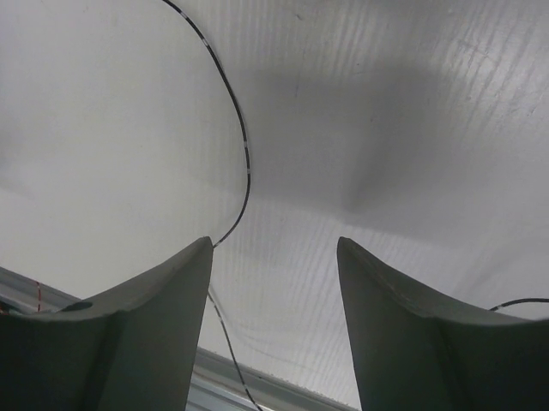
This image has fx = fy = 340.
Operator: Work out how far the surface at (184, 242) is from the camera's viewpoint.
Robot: Maybe 8.1 inches.
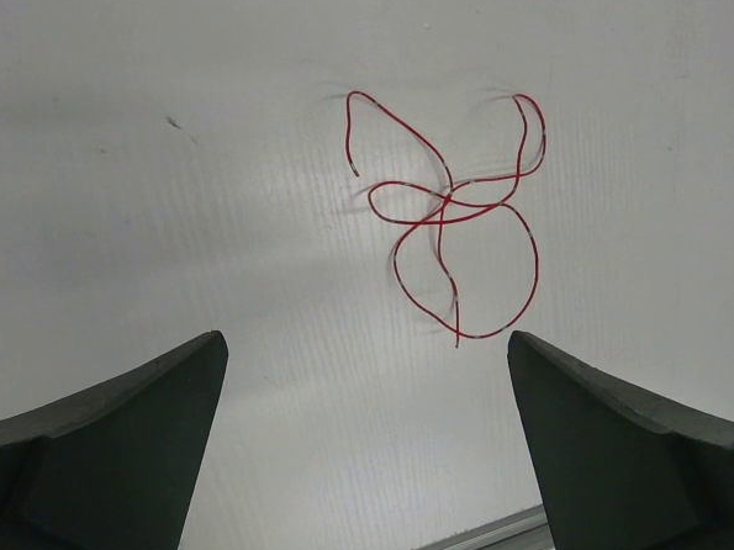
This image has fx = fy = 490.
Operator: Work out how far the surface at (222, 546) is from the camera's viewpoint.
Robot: Maybe 10.3 inches.
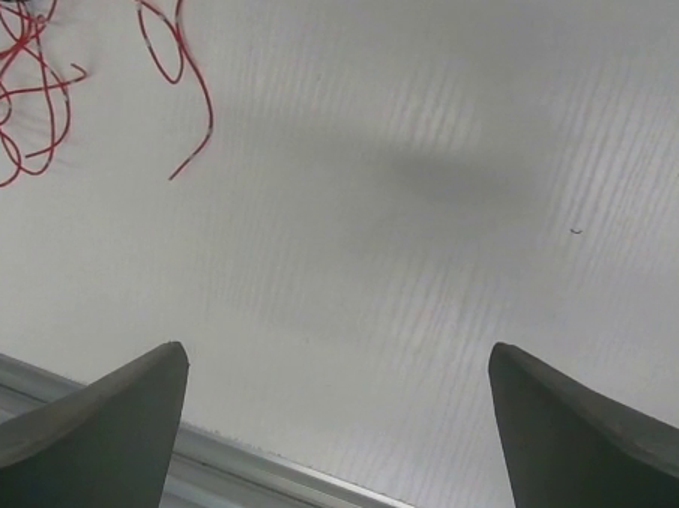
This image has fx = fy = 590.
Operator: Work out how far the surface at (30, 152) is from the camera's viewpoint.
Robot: Maybe 11.9 inches.
